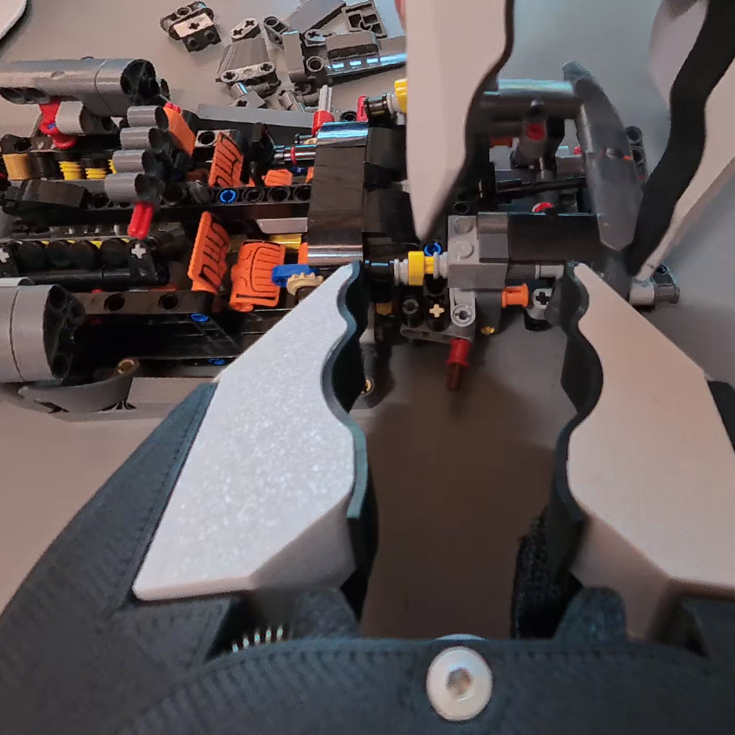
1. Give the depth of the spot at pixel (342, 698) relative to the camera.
Roughly 2.1 inches
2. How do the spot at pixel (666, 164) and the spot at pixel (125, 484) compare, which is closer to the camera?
The spot at pixel (125, 484)
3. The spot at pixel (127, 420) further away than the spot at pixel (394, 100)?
Yep
